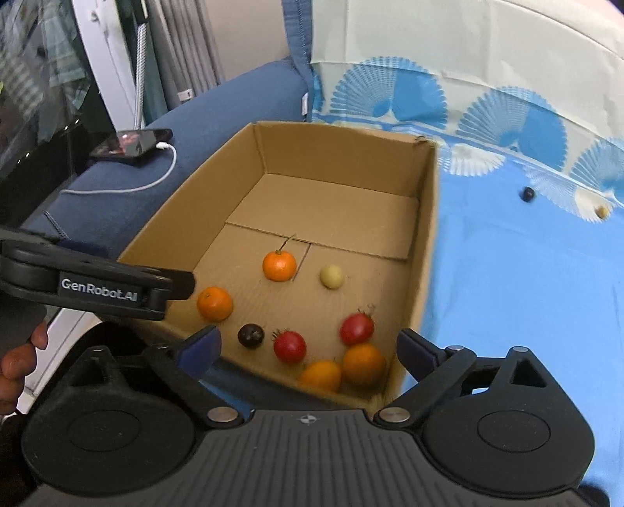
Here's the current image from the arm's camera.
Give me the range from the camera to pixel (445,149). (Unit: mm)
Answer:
533mm
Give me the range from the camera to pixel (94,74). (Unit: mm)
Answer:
680mm
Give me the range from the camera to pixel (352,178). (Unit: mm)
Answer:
438mm
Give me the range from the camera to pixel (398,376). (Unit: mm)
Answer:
167mm
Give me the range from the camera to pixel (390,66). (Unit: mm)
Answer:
514mm
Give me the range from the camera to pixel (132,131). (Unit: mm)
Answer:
387mm
